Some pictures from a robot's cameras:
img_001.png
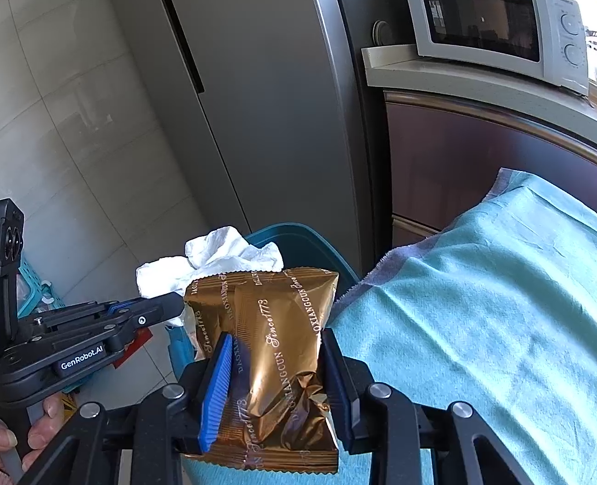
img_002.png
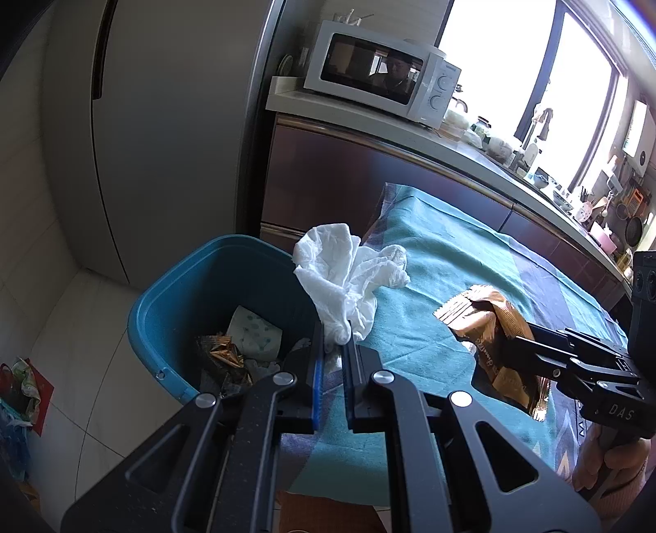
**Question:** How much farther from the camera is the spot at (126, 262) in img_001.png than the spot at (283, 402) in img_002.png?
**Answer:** 46.3 inches

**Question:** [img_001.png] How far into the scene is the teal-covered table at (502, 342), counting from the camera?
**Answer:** approximately 5.3 inches

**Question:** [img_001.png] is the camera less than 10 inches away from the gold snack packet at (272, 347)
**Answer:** yes

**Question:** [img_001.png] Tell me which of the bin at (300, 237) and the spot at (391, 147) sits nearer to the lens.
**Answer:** the bin at (300, 237)

